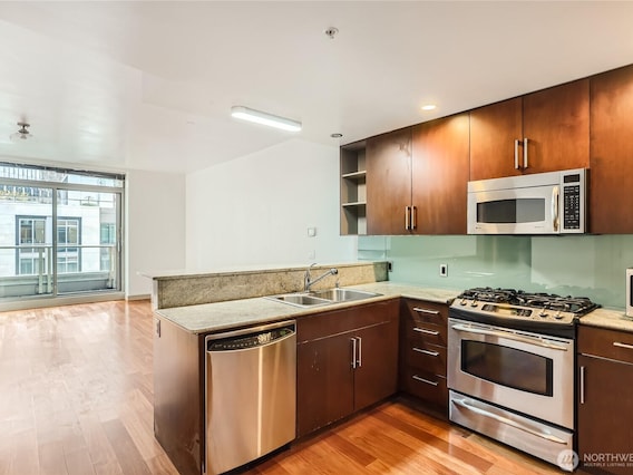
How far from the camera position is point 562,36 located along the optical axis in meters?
1.83

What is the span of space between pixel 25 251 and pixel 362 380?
265 inches

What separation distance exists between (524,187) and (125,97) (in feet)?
11.7

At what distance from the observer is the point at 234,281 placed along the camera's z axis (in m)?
2.60

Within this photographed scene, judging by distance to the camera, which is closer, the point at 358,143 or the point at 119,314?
the point at 358,143

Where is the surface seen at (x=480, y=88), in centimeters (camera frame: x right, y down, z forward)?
(113, -103, 246)

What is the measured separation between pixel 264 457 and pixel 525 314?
75.0 inches

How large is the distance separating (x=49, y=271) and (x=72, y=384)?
4.29 meters

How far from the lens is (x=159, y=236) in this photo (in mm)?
7394

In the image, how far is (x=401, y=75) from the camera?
2.24 meters

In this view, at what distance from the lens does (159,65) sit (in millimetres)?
2046

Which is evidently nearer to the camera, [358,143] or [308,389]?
[308,389]

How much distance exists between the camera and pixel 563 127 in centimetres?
240

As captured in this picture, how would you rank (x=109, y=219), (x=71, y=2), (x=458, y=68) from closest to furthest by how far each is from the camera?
(x=71, y=2), (x=458, y=68), (x=109, y=219)

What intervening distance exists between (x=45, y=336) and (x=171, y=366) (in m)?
3.85

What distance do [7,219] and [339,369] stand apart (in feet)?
22.2

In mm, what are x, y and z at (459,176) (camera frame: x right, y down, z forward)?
(1175, -500, 2923)

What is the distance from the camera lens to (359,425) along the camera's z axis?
8.55ft

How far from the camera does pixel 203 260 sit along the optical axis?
719cm

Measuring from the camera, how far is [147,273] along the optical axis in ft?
7.58

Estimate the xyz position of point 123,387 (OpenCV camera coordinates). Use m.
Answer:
(-1.78, 1.38, 3.14)

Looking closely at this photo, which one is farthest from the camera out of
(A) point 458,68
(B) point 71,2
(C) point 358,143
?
(C) point 358,143

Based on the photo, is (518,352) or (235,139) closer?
(518,352)
